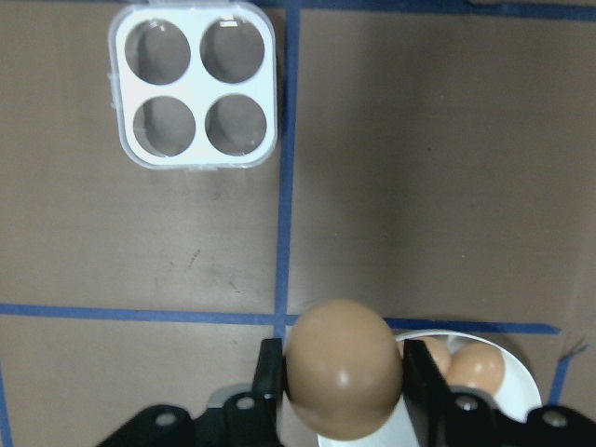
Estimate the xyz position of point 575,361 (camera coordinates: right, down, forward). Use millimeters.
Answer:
(226, 114, 354)

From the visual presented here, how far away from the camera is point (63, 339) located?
1.148 feet

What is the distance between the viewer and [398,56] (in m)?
0.29

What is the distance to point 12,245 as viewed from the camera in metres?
0.33

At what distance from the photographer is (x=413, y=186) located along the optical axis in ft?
1.03

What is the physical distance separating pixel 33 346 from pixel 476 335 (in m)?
0.36

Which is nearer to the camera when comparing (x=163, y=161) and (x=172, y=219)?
(x=163, y=161)

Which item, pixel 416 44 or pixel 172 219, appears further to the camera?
pixel 172 219

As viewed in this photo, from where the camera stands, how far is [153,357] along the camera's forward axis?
13.95 inches

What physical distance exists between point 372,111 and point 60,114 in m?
0.22

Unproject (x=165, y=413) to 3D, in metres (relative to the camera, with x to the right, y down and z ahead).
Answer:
(-0.033, 0.046, 0.104)

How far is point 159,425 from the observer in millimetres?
101

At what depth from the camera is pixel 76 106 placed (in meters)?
0.30

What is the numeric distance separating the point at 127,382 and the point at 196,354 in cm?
6.6

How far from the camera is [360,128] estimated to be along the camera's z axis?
0.999ft

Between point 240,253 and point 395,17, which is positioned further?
point 240,253

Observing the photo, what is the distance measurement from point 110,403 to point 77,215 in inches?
6.51

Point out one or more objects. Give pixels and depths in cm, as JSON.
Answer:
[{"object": "brown egg", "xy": [343, 369], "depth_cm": 13.5}, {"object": "square white four-cup egg tray", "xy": [194, 85], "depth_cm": 27.0}]
